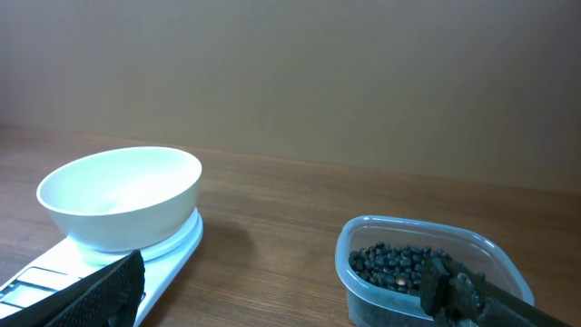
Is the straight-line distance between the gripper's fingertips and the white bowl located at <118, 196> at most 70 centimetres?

Yes

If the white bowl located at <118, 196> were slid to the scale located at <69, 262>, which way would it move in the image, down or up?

Down

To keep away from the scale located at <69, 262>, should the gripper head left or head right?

Right

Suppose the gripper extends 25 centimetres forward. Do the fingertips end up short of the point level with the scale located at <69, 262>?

No

